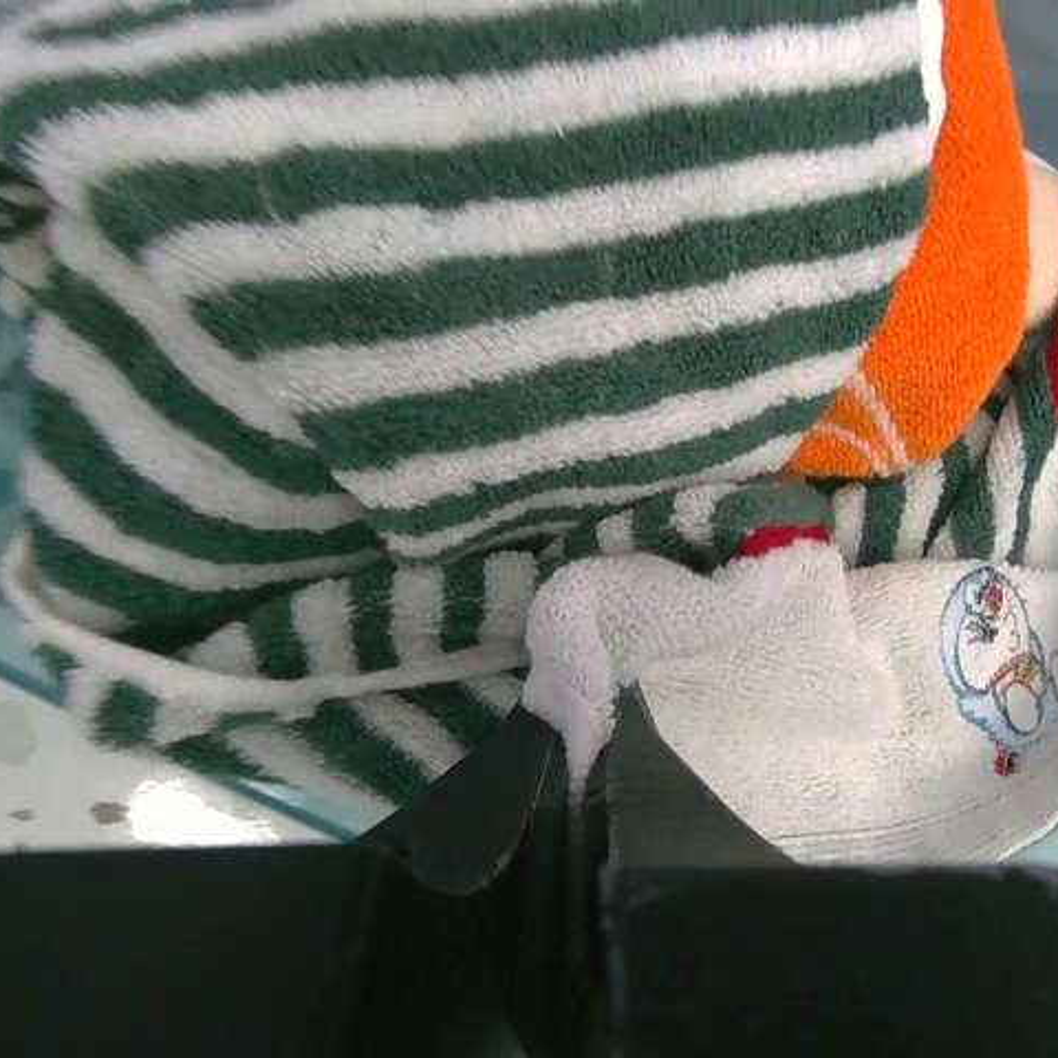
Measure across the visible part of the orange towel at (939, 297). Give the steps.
True size ≈ 8.0 cm
Edges: (881, 476), (1011, 75)
Apparent size = sqrt((1011 - 881)^2 + (476 - 75)^2) = 422 px
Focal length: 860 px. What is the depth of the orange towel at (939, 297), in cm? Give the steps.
Depth = focal length * true size / apparent size = 860 * 8.0 / 422 = 16.3 cm
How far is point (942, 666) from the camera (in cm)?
19.0
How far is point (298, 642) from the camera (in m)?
0.137
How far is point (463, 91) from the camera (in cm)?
11.1
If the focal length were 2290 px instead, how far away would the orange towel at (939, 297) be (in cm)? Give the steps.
Depth = focal length * true size / apparent size = 2290 * 8.0 / 422 = 43.4 cm
